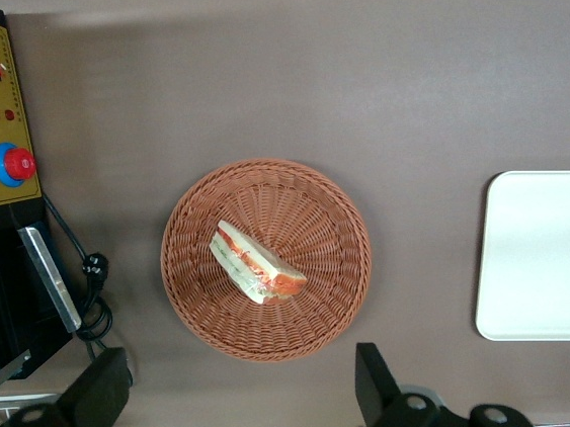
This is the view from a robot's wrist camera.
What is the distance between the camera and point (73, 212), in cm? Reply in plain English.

Seen from the camera, point (73, 212) lies at a depth of 60.0 cm.

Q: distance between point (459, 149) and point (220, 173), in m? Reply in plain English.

Point (459, 149) and point (220, 173) sit about 0.343 m from each other.

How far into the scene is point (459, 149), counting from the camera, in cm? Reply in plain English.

Measured from the camera, point (459, 149) is 56.4 cm away.

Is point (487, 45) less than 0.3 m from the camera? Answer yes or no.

No

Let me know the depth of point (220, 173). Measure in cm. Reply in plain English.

The estimated depth of point (220, 173) from the camera is 53.1 cm.

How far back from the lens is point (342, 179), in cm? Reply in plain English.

Point (342, 179) has a depth from the camera of 57.8 cm.

